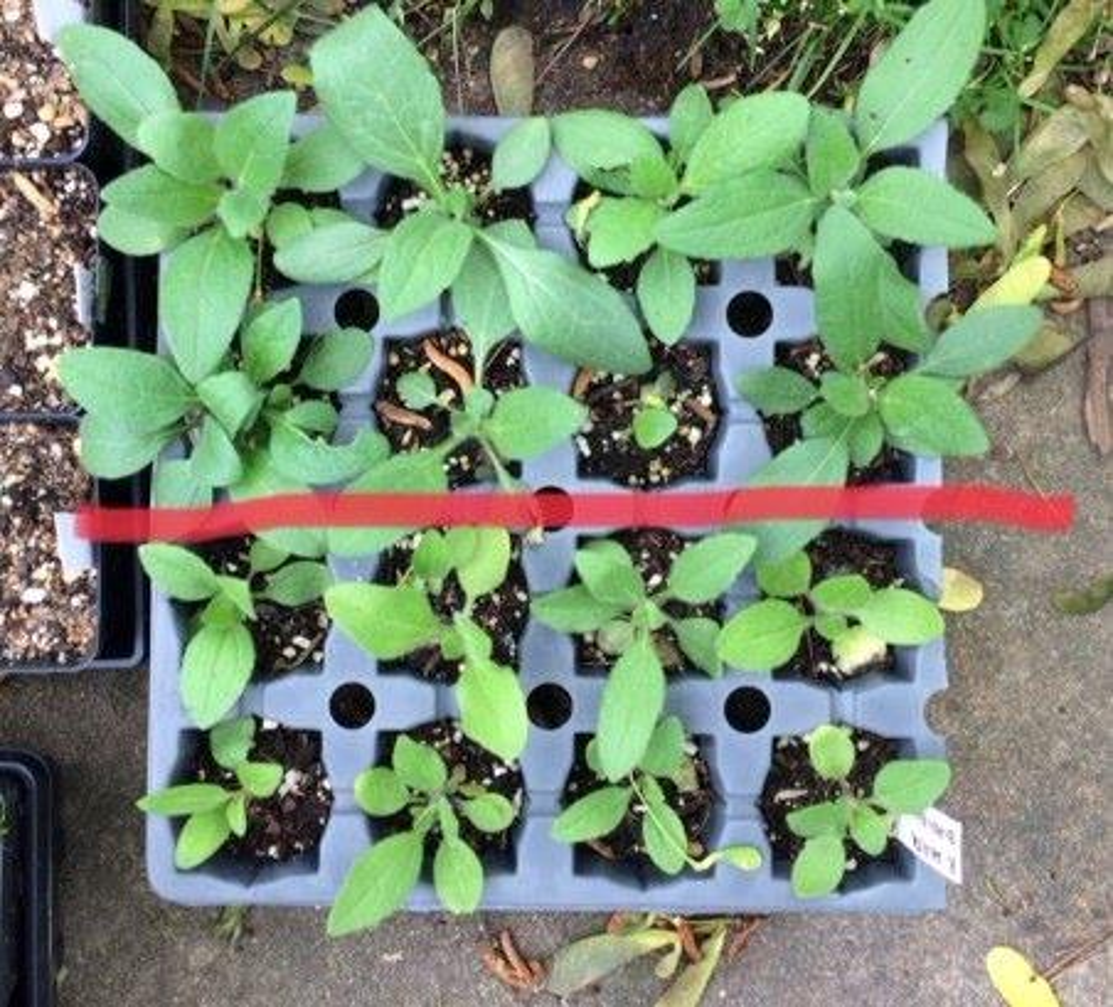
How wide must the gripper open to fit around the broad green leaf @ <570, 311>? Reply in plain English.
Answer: The width across the broad green leaf @ <570, 311> works out to 3 centimetres.
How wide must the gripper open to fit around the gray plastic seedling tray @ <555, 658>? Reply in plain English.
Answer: The gray plastic seedling tray @ <555, 658> is approximately 29 centimetres in width.
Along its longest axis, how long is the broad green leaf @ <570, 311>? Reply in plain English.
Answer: At its longest, the broad green leaf @ <570, 311> measures roughly 7 centimetres.
